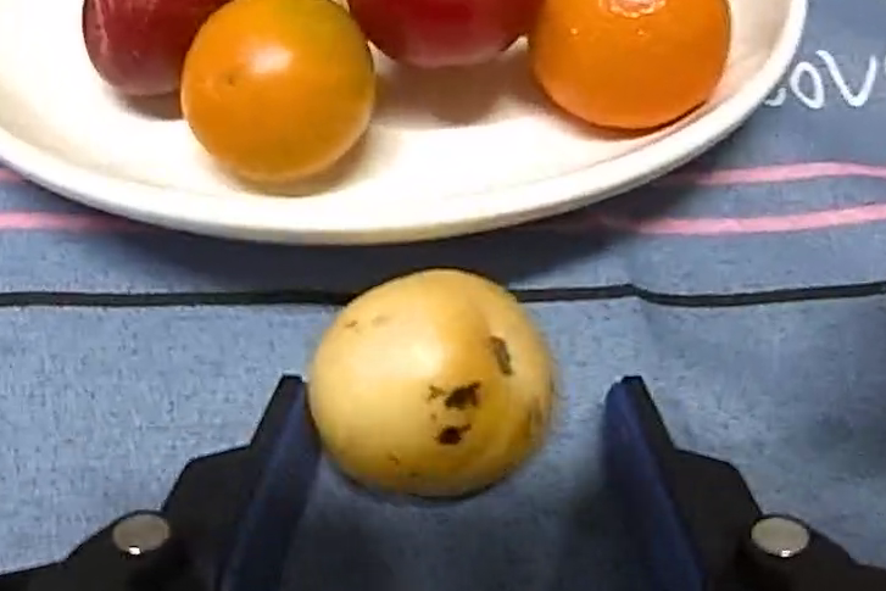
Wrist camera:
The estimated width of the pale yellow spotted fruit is 4 centimetres.
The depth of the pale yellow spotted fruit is 10 centimetres.
